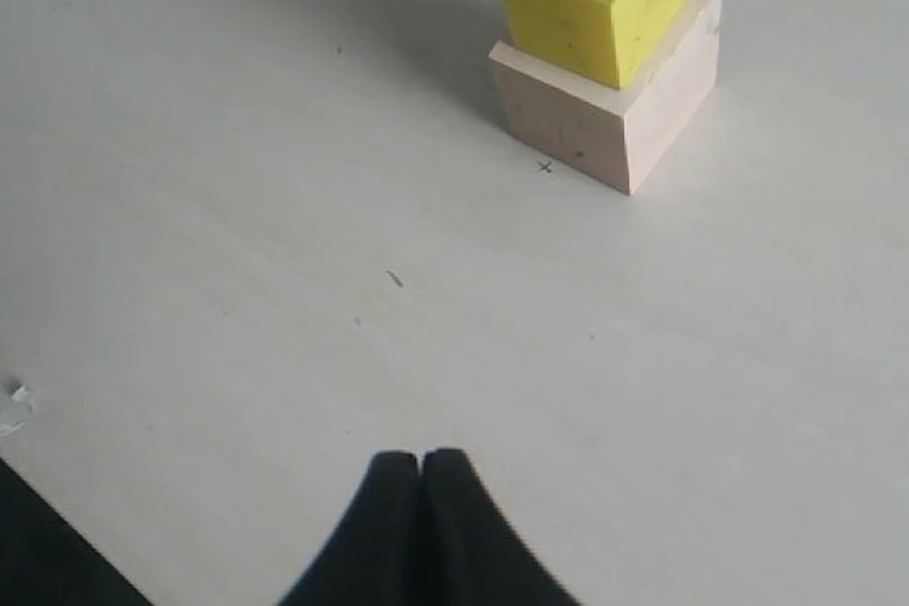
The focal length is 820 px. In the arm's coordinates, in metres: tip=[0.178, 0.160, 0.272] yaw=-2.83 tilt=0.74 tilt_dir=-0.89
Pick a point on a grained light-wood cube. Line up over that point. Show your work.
Grained light-wood cube: at (610, 134)
Spot straight below the gripper: (596, 552)
Gap right in the picture ≈ 0.022 m
Gap up in the picture ≈ 0.193 m
Picture right, in the arm's axes = (cos(yaw), sin(yaw)) = (cos(-2.83), sin(-2.83)) = (-0.952, -0.307)
Picture up, in the arm's axes = (-sin(yaw), cos(yaw)) = (0.307, -0.952)
Move = gap right · picture right + gap up · picture up = 0.022 · (-0.952, -0.307) + 0.193 · (0.307, -0.952) = (0.038, -0.190) m
Target = tip + move = (0.178, 0.160) + (0.038, -0.190) = (0.216, -0.030) m
Length of the move = √(0.038² + (-0.190)²) = 0.194 m
Lined up before the move (within 0.02 m)? 0.194 ≥ 0.02, so no
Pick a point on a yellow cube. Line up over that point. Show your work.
Yellow cube: at (596, 29)
Spot straight below the gripper: (596, 552)
Gap right in the picture ≈ 0.023 m
Gap up in the picture ≈ 0.210 m
Picture right, in the arm's axes = (cos(yaw), sin(yaw)) = (cos(-2.83), sin(-2.83)) = (-0.952, -0.307)
Picture up, in the arm's axes = (-sin(yaw), cos(yaw)) = (0.307, -0.952)
Move = gap right · picture right + gap up · picture up = 0.023 · (-0.952, -0.307) + 0.210 · (0.307, -0.952) = (0.043, -0.207) m
Target = tip + move = (0.178, 0.160) + (0.043, -0.207) = (0.221, -0.047) m
Length of the move = √(0.043² + (-0.207)²) = 0.211 m
Lined up before the move (within 0.02 m)? 0.211 ≥ 0.02, so no
